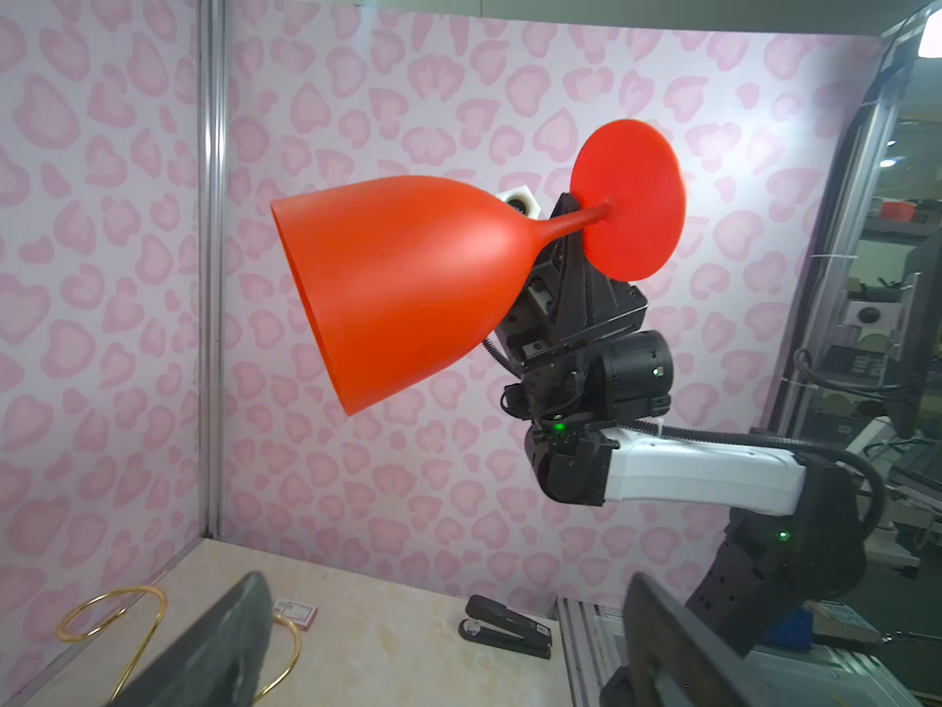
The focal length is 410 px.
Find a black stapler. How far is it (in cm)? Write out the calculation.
Location: (496, 627)
Edge pixels: (469, 616), (551, 643)
Apparent span = √((551 − 469)² + (643 − 616)²) = 86 px
True span ≈ 13.7 cm
Depth = focal length × true span ÷ apparent span = 410 × 13.7 ÷ 86 = 65.3 cm
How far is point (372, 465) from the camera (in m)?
0.811
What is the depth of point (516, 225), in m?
0.176
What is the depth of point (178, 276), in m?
0.701
